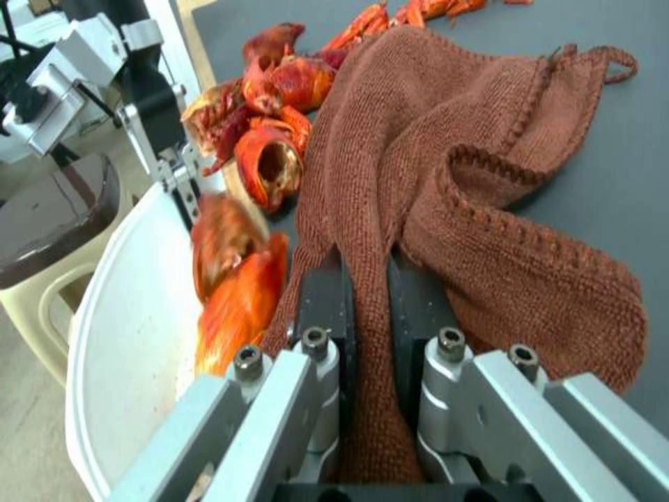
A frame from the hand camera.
Give the depth of the point at (315, 329) relative to the camera.
Answer: ~8.8 cm
Estimate depth: the point at (361, 196).
Answer: ~12.3 cm
What's the distance from my viewpoint to the point at (373, 72)?
Answer: ~15.0 cm
depth of the point at (173, 219)
Answer: ~28.6 cm
